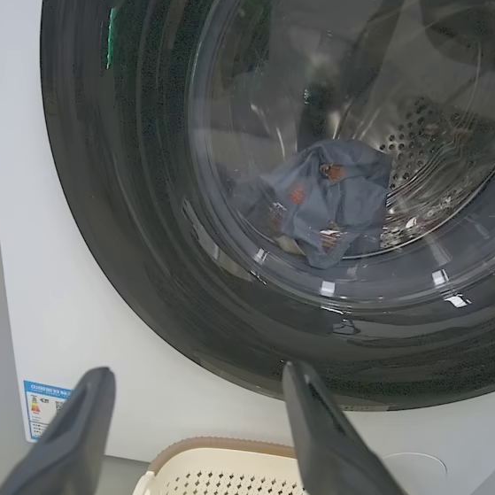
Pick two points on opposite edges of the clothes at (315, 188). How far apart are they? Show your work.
Physical size ~ 10.9 cm
Opposite edges: (298, 153), (348, 252)
Apparent size = sqrt((348 - 298)**2 + (252 - 153)**2) = 111 px
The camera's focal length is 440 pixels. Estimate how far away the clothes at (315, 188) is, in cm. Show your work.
Depth = focal length * physical size / apparent size = 440 * 10.9 / 111 = 43.2 cm
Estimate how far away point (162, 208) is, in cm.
33.1
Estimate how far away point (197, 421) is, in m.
0.49
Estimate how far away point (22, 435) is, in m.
0.54
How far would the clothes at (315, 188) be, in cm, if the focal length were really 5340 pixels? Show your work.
Depth = focal length * physical size / apparent size = 5340 * 10.9 / 111 = 524.4 cm
